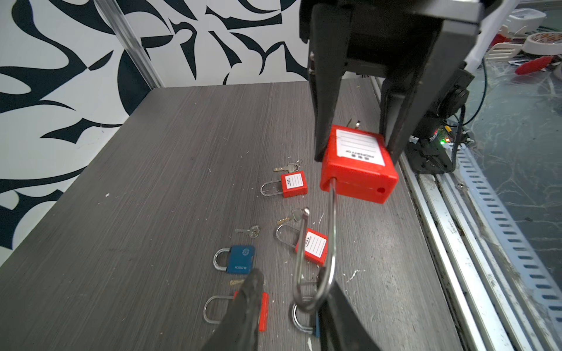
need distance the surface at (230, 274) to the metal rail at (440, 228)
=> 336 mm
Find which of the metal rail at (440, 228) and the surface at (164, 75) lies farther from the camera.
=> The surface at (164, 75)
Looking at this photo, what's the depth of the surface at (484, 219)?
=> 309 mm
